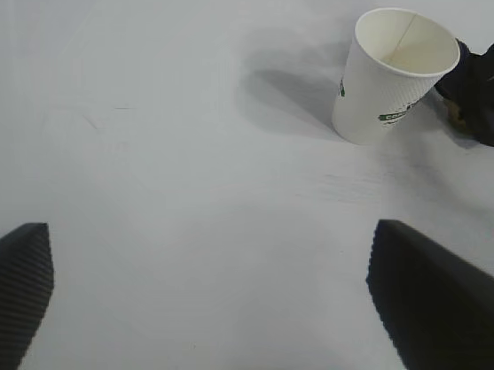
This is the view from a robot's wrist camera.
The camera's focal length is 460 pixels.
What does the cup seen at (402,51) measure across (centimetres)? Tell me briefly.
I'd put it at 8.0cm.
